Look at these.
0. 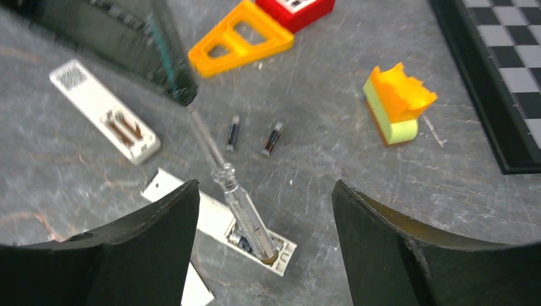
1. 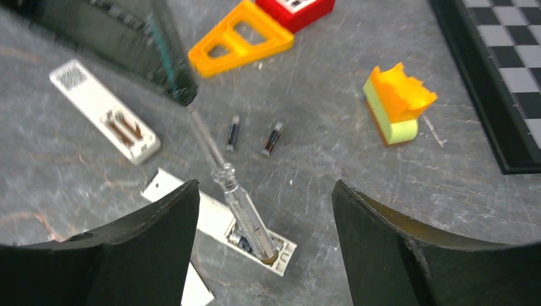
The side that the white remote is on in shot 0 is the left.
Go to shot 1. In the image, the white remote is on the left.
